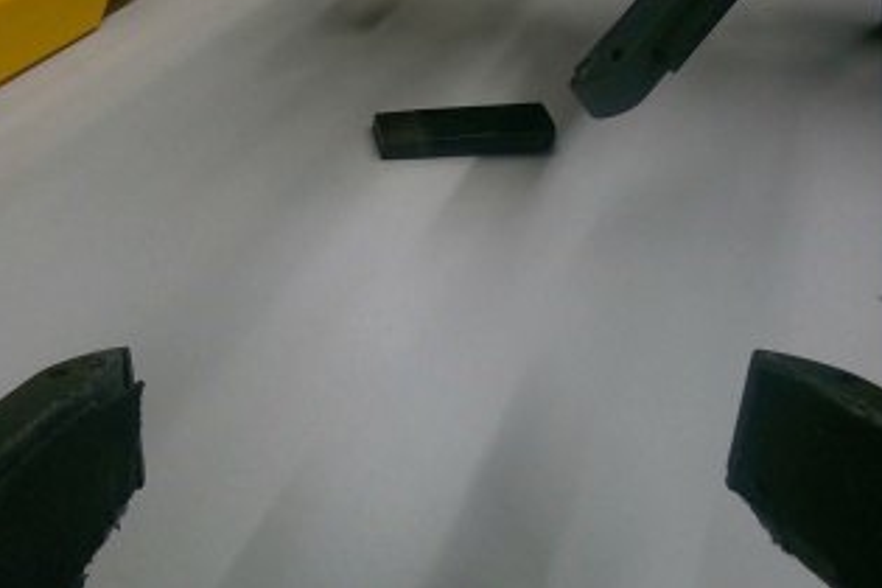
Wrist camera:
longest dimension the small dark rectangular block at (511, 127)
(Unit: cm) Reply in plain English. Probably 6.1 cm.
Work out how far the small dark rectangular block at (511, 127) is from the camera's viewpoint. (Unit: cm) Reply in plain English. About 20.6 cm from the camera.
